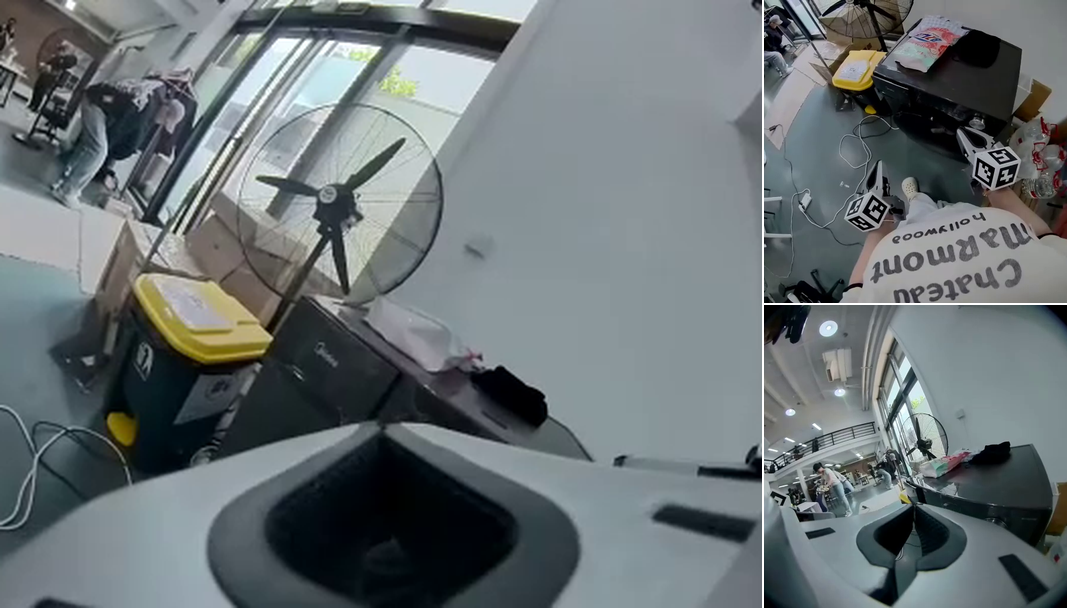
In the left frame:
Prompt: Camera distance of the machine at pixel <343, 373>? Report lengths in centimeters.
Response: 43.7

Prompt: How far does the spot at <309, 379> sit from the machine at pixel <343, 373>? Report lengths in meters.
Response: 0.061

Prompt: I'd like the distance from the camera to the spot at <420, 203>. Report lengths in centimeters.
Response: 106.3

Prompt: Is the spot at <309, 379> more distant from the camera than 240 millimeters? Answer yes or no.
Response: Yes.

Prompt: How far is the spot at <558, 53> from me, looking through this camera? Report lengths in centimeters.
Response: 108.1

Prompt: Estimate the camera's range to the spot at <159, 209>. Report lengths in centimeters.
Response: 257.5

